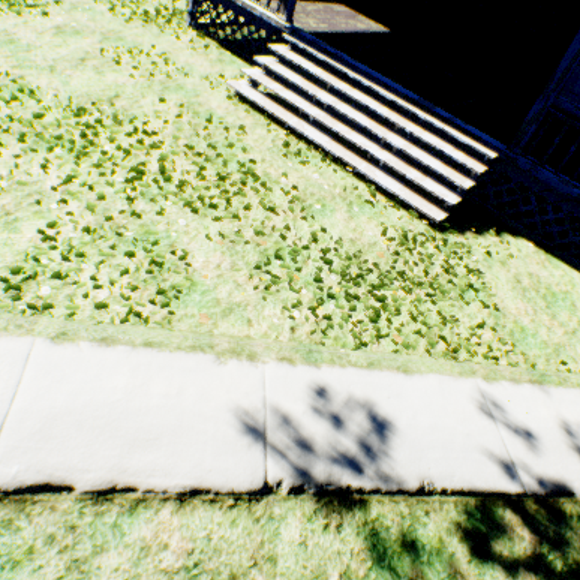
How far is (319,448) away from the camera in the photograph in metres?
3.80

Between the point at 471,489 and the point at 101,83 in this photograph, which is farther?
the point at 101,83

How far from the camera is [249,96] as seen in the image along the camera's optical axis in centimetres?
823

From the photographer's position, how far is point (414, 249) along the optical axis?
6424 mm

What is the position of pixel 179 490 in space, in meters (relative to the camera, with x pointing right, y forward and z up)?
(-0.73, 3.32, -1.34)

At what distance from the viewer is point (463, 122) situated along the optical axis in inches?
303

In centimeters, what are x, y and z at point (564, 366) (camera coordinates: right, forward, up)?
(327, 549, -90)

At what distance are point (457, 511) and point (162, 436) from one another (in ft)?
7.61

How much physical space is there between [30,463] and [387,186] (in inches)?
226

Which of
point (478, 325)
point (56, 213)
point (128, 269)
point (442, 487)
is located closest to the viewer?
point (442, 487)

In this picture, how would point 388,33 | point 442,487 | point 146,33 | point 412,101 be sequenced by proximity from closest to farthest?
1. point 442,487
2. point 412,101
3. point 146,33
4. point 388,33

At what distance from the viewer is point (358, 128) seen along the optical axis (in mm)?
8915

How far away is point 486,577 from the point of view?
3.38m

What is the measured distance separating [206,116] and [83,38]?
2914mm

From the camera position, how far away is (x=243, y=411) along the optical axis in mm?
3877

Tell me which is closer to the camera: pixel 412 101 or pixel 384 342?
pixel 384 342

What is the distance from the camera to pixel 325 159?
7548mm

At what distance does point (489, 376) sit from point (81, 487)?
3797 millimetres

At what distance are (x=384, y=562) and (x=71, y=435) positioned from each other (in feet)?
7.55

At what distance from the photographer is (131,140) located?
6527 millimetres

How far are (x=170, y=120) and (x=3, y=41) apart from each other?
2.91 m

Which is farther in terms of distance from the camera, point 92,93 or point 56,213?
point 92,93

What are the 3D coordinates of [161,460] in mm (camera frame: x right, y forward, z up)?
(-875, 3439, -1175)
